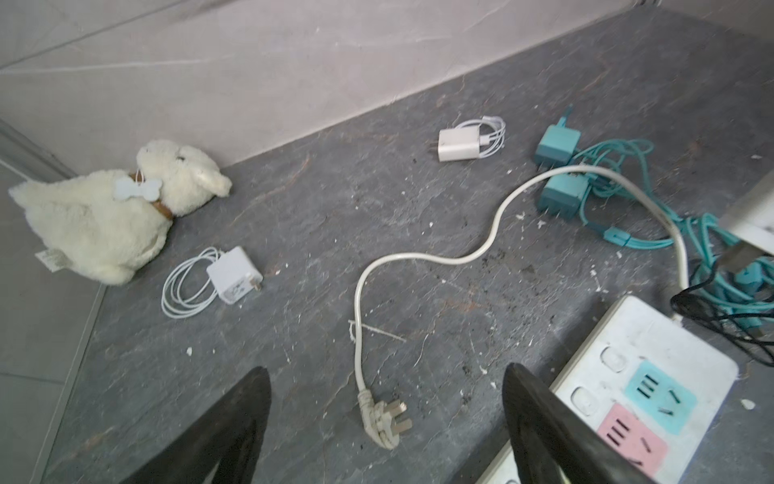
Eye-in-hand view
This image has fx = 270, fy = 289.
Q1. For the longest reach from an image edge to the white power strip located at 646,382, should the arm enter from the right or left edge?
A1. Left

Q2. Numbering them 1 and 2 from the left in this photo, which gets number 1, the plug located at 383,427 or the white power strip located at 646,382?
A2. The plug

